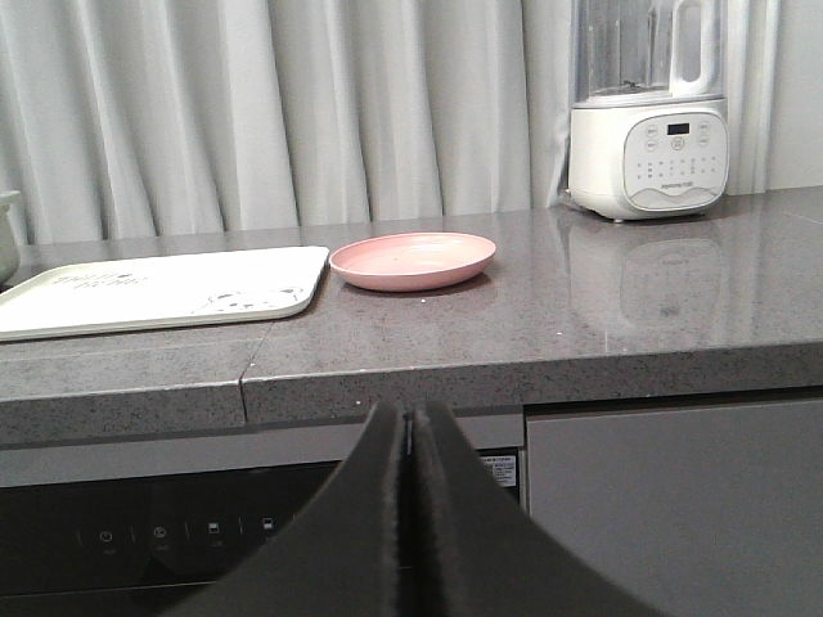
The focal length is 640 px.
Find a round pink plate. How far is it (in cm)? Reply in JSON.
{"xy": [430, 260], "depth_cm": 81.1}
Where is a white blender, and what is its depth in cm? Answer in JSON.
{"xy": [650, 134], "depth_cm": 88.2}
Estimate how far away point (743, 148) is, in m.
1.094
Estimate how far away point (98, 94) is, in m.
1.059
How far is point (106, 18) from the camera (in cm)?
103.9
